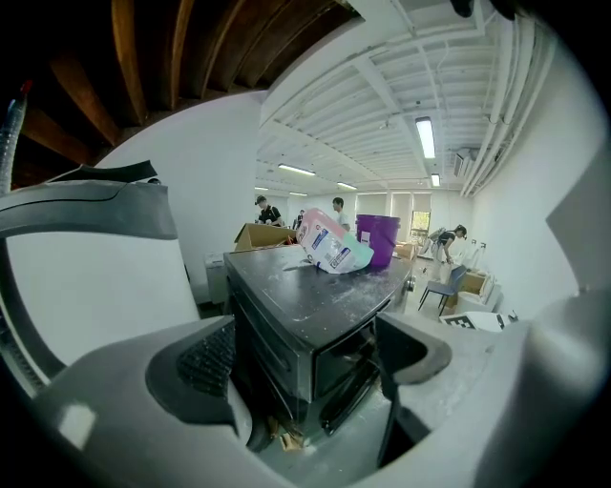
Between the spot at pixel (210, 140) and the spot at pixel (288, 339), the greater distance from the camera belongs to the spot at pixel (210, 140).
The additional distance from the camera to the spot at pixel (346, 172), beyond the spot at pixel (257, 290), is 3.80 m.
The spot at pixel (238, 195) sits 1.38 m from the camera.
Between the spot at pixel (252, 139) and the spot at pixel (341, 172), the one lying at greater depth is the spot at pixel (341, 172).
